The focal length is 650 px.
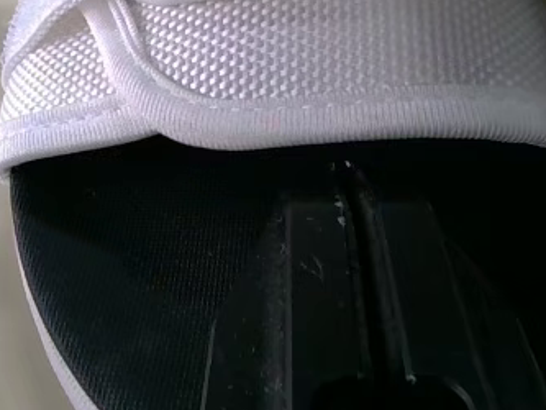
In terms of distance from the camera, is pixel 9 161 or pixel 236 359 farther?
pixel 9 161

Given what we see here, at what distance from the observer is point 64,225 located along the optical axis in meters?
0.11

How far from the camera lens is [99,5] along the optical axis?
0.10 meters

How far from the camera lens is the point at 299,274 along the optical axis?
6.7cm

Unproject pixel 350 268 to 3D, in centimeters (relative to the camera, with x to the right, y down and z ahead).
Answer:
(0.8, 0.6, 6.8)

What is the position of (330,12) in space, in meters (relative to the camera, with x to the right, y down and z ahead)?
(0.008, -0.027, 0.088)

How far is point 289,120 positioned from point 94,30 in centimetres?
3.5

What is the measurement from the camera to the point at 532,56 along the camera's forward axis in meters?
0.09

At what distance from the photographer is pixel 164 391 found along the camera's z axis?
9.4 cm

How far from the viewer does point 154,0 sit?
0.09 m

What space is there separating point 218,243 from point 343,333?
4.4 cm

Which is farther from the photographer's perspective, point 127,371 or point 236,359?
point 127,371

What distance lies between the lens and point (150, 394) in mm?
94

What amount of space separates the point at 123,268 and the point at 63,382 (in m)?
0.02

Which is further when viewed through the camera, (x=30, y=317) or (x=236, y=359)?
(x=30, y=317)

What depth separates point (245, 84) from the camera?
0.09m

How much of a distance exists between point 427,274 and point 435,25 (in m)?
0.04

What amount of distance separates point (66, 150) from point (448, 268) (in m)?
0.06

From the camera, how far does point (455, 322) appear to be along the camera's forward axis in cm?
6.3

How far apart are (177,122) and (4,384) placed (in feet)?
0.15

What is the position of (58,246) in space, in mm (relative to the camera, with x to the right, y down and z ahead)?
(-35, 7, 107)
